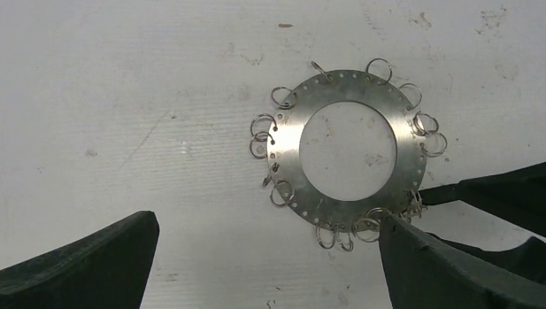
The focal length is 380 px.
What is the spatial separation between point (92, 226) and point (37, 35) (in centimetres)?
16.1

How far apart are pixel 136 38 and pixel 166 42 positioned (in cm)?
2.5

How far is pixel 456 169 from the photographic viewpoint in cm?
33.8

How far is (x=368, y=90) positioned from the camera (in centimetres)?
33.5

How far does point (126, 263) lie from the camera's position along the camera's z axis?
0.395 ft

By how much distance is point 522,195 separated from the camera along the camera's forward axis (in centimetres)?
23.1

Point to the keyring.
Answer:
[289,148]

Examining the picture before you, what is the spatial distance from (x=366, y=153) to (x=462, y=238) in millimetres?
115

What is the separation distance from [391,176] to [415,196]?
2.7cm

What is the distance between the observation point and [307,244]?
319 mm

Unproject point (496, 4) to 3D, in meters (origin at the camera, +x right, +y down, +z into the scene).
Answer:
(0.208, -0.139, 0.357)

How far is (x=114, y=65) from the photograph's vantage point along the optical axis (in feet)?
1.053

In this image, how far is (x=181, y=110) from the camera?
12.68 inches

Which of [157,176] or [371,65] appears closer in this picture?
[157,176]

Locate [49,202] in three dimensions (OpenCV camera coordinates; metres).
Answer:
(-0.179, 0.038, 0.305)

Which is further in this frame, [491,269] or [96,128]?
[96,128]

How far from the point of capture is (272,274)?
1.031ft

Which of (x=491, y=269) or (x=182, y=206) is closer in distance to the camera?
(x=491, y=269)
